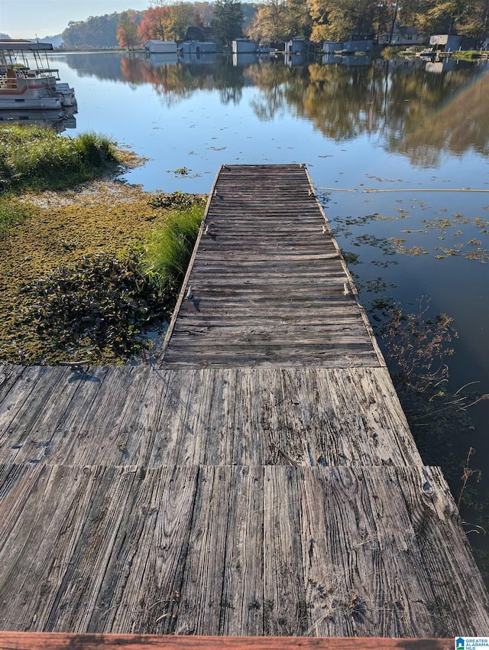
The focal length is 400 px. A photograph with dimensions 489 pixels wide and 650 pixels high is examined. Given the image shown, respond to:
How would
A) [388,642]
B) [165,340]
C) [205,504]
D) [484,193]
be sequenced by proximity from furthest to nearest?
1. [484,193]
2. [165,340]
3. [205,504]
4. [388,642]

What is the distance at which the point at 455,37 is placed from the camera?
53969mm

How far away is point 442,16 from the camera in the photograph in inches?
2087

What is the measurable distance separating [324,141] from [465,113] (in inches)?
366

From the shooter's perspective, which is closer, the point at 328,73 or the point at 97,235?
the point at 97,235

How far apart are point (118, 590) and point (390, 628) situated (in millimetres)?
1302

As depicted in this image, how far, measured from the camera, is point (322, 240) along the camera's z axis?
23.8ft

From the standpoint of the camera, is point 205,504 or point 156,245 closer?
point 205,504

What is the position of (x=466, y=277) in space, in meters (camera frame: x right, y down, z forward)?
(4.42, -0.95, 8.05)

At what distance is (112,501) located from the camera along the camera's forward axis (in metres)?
2.48

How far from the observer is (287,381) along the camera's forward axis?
3.97 m

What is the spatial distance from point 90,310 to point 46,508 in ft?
14.6

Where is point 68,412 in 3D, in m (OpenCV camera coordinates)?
(-1.64, 0.82, 3.77)

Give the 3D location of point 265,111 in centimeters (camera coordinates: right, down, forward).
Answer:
(133, -1347, 2550)

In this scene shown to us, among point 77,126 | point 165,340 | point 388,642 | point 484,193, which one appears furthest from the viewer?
point 77,126

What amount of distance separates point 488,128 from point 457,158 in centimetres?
574

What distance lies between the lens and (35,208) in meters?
11.0

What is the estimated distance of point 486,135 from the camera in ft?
58.6

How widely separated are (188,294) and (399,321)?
3.56 metres

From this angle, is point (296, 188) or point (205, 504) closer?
point (205, 504)

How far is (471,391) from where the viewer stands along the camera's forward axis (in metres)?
5.34

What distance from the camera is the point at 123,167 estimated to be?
15.1m

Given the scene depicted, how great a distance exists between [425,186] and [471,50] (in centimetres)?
5848
